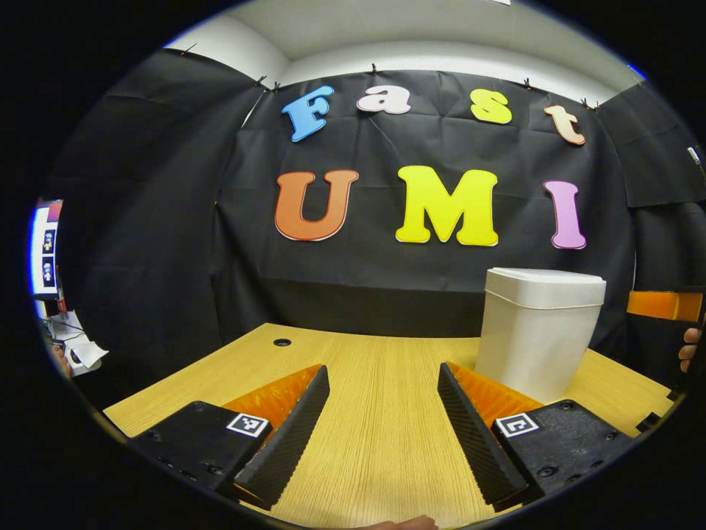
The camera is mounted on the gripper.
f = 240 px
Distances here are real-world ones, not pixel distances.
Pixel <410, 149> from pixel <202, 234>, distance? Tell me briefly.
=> Estimated: 774 millimetres.
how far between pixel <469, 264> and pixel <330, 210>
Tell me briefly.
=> Around 474 millimetres.
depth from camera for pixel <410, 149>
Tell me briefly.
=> I'd say 690 millimetres.
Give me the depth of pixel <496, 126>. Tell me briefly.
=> 624 millimetres from the camera.
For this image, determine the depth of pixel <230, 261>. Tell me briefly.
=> The depth is 747 millimetres.
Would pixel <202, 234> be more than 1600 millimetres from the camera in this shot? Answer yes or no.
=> No.
